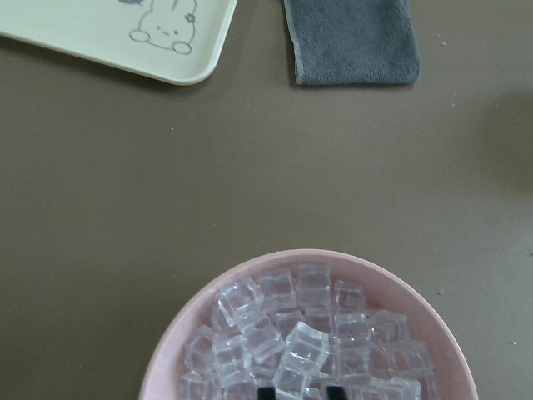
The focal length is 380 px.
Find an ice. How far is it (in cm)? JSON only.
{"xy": [241, 297], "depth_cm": 25.9}
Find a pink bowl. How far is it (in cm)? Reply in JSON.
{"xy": [387, 292], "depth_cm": 25.6}
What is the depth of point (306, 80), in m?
0.36
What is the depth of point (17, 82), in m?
0.35
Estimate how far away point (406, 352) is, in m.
0.26
